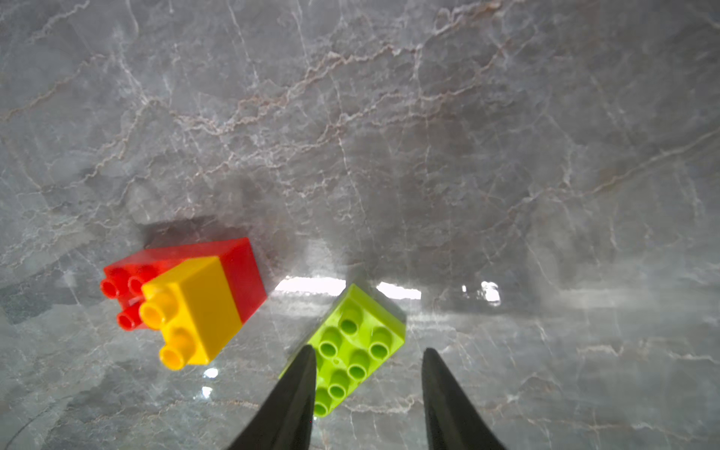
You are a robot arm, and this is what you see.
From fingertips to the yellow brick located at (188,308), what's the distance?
My estimate: 2.6 inches.
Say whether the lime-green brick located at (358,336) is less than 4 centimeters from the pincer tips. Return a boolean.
True
